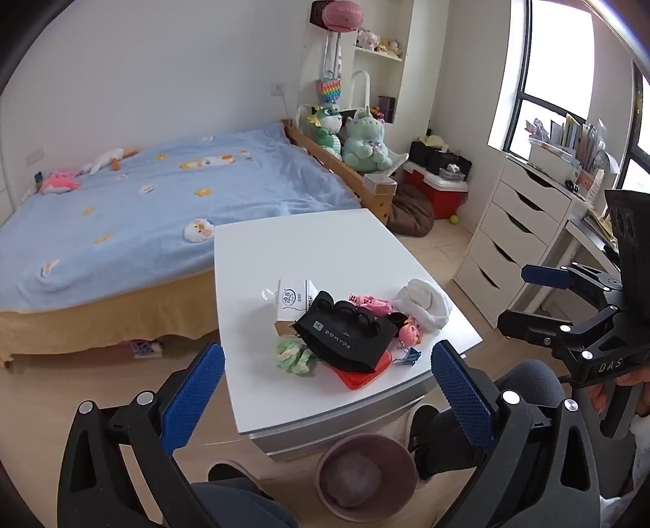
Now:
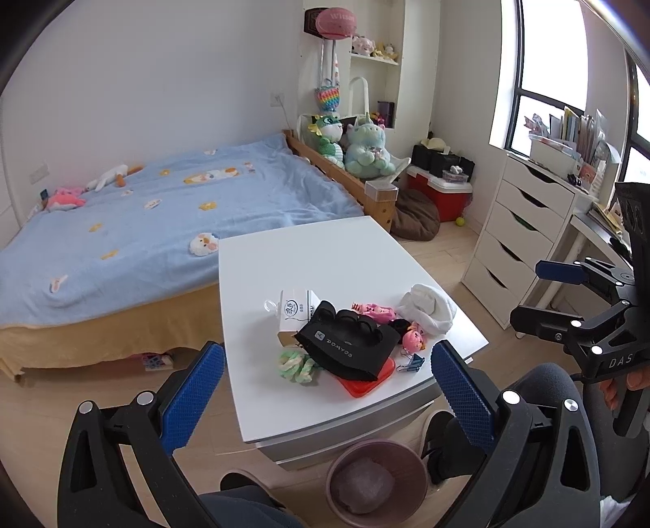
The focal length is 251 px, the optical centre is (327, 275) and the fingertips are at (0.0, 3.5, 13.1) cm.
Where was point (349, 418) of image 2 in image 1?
[345, 411]
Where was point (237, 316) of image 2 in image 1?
[233, 303]
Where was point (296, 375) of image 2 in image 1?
[292, 365]
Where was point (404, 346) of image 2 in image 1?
[400, 339]
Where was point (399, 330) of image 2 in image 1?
[396, 323]
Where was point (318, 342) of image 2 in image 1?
[317, 333]
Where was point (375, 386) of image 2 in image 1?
[372, 378]
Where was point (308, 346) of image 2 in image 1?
[306, 336]
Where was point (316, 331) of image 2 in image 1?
[315, 321]
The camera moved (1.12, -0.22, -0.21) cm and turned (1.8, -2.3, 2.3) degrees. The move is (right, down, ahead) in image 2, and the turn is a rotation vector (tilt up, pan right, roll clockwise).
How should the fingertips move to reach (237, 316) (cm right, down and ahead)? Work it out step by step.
In image 1: (233, 303)
Lens distortion: small
With the camera's turn undone = (233, 303) rotated by (-1.8, 2.3, -2.3) degrees = (245, 314)
Shift in x = 245 - 237 = 8 px, too small to triangulate
Depth ~ 32.9 cm
Right of the camera ~ -12.6 cm
Down from the camera ~ 5.6 cm
Offset = (right, down, depth) - fingertips = (-12.6, 5.6, 32.9) - (0.0, 3.5, 13.1) = (-12.6, 2.1, 19.8) cm
Between the fingers? no
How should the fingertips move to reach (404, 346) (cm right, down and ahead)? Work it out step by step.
In image 1: (400, 339)
Lens distortion: small
With the camera's turn undone = (400, 339) rotated by (-1.8, 2.3, -2.3) degrees = (414, 345)
Shift in x = 414 - 404 = 10 px
Pixels from centre = 414 - 327 = 87 px
Depth = (focal length * move right - pixels from centre * move ahead) / shift = (251 * 1.12 - 87 * (-0.21)) / 10 = (281.12 - (-18.27)) / 10 = 299.39 / 10 = 29.9 cm
Right of the camera ~ 9.7 cm
Down from the camera ~ 9.0 cm
Offset = (right, down, depth) - fingertips = (9.7, 9.0, 29.9) - (0.0, 3.5, 13.1) = (9.7, 5.5, 16.8) cm
Between the fingers? no
